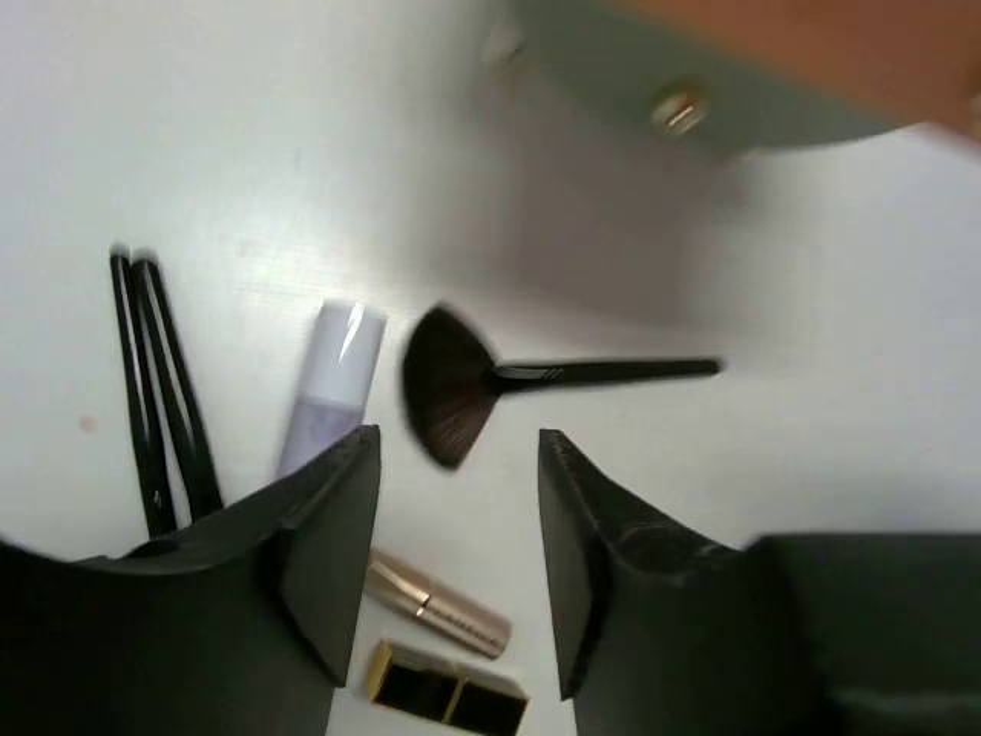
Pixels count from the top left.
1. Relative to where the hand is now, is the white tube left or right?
Left
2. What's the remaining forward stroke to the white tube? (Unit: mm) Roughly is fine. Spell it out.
Eighty-one millimetres
